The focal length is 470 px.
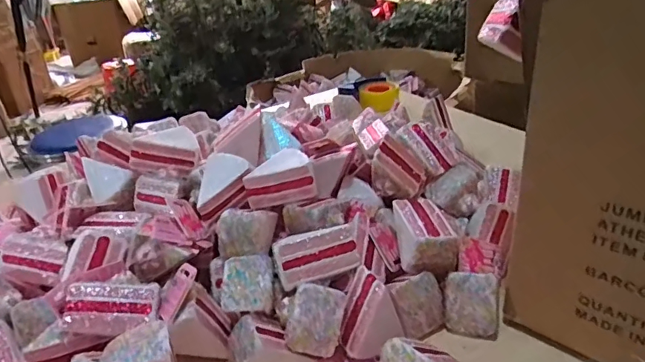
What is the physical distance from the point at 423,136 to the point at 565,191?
315mm

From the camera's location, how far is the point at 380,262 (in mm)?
574

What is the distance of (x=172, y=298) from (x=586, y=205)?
1.341 ft

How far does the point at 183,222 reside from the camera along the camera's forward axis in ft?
1.885

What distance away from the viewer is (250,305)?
48.8cm

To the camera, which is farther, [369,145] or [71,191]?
[369,145]

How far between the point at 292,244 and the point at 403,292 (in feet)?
0.428

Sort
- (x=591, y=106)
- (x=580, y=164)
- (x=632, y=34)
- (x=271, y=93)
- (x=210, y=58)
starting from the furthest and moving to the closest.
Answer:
(x=210, y=58), (x=271, y=93), (x=580, y=164), (x=591, y=106), (x=632, y=34)

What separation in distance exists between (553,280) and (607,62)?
0.256m

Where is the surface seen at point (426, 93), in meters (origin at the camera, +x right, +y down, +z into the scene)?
(0.518, -0.437, 2.336)

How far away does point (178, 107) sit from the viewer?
2.589m

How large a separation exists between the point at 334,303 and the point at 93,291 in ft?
0.822

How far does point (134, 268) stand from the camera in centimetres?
56.0

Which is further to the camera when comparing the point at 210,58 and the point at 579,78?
the point at 210,58

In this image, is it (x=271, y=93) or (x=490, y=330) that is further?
(x=271, y=93)

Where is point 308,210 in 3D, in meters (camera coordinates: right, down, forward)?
(-0.016, 0.035, 0.564)

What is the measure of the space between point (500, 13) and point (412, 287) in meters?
0.295

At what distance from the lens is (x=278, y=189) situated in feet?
1.942

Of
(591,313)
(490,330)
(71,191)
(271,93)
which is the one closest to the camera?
(591,313)

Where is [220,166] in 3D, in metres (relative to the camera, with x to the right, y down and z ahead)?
(-0.128, -0.018, 0.588)

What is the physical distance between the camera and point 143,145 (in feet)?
2.089

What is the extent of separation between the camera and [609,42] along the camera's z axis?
0.280 metres

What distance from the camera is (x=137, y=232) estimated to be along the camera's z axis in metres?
0.563
